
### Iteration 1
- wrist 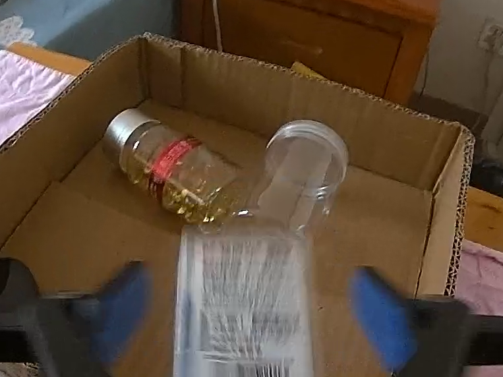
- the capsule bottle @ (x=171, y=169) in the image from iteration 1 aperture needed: 4 centimetres.

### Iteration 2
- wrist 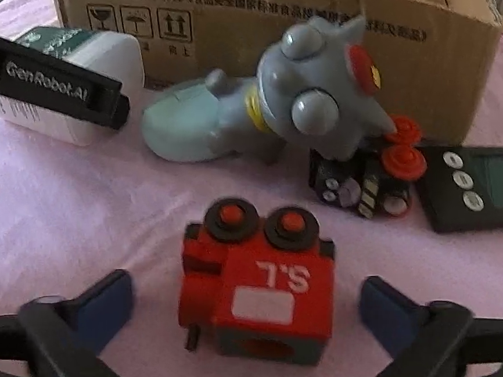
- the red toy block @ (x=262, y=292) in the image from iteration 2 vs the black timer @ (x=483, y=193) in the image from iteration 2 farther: The black timer.
